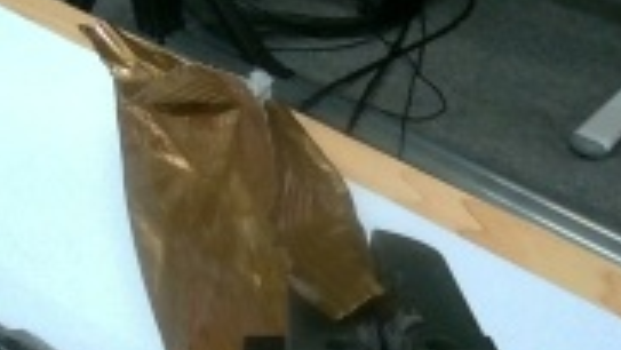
Input: The crinkled brown packet at pixel 221,221 is how far from the camera? Give it in inches.
Output: 4.5 inches
Input: Tell me which of point 344,334 and point 482,214 sits nearer to the lens.
Output: Point 344,334
Input: Which object has the greater depth, point 554,190 or point 29,104?
Output: Point 554,190
Input: Please compare point 454,193 and point 512,132 and say which is nearer to the camera.
Output: Point 454,193
Input: At what distance from the camera does point 506,73 appear? Give it in inches.
Output: 63.0 inches
Input: Give an estimate of the distance between point 29,104 and the crinkled brown packet at pixel 221,221. Give it in inches.
Output: 14.5 inches
